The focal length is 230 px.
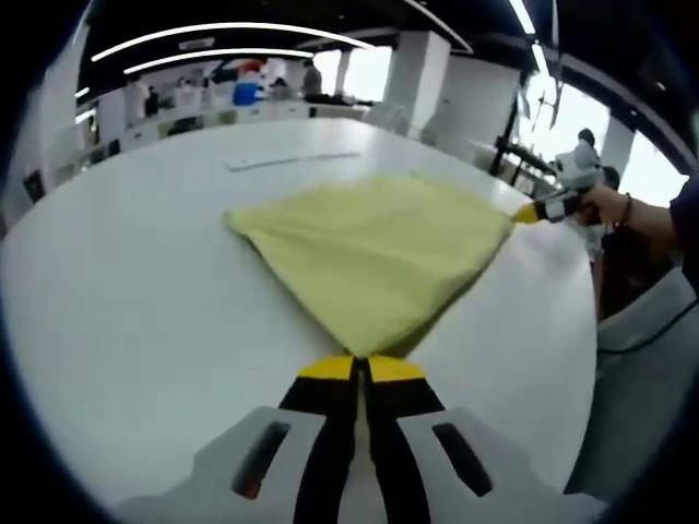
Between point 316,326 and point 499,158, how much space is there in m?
1.031

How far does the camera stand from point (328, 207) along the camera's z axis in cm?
25.8

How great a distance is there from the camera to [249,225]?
0.695 ft

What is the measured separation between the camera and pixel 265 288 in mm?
166

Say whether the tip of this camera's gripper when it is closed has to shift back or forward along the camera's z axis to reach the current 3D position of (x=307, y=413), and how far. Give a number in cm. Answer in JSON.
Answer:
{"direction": "back", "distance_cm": 6.1}

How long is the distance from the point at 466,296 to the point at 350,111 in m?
2.987

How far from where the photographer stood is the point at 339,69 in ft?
14.751

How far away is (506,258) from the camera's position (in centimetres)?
26.1

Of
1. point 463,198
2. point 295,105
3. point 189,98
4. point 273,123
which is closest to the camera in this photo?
point 463,198

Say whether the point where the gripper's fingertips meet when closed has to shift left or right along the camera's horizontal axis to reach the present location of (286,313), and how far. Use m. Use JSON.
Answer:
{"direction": "left", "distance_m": 0.047}

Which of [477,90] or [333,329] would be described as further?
[477,90]

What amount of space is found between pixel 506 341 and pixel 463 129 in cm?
492.8

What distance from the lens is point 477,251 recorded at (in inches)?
9.39

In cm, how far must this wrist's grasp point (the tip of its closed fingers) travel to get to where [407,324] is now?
4.1

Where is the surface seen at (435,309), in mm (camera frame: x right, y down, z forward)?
(58, 40, 166)

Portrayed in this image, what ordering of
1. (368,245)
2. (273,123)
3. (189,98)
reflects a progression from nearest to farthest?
(368,245) < (273,123) < (189,98)

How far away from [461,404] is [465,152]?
16.187 ft

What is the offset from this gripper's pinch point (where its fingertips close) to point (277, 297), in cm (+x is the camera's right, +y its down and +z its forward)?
(-5.6, -2.1, 3.7)

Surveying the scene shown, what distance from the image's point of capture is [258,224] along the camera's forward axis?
0.209 metres

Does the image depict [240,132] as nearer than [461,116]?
Yes

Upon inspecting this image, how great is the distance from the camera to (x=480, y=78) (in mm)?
3082

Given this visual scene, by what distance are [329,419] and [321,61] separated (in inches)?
262.78

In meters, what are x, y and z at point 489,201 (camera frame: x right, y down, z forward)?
(0.278, -0.117, 0.425)

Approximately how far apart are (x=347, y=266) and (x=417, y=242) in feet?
0.275

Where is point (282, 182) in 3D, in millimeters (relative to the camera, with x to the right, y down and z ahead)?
(-111, -109, 318)

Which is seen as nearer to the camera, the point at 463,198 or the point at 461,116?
the point at 463,198

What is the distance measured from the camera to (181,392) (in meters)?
0.090
